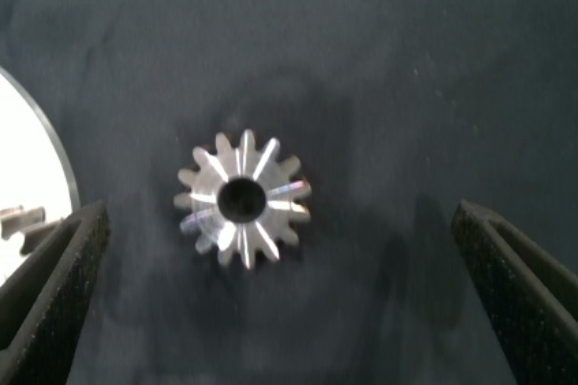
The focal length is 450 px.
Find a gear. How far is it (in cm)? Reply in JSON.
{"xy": [243, 195], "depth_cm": 14.0}
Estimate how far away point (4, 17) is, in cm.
15.3
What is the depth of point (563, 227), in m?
0.154
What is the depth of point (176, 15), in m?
0.148
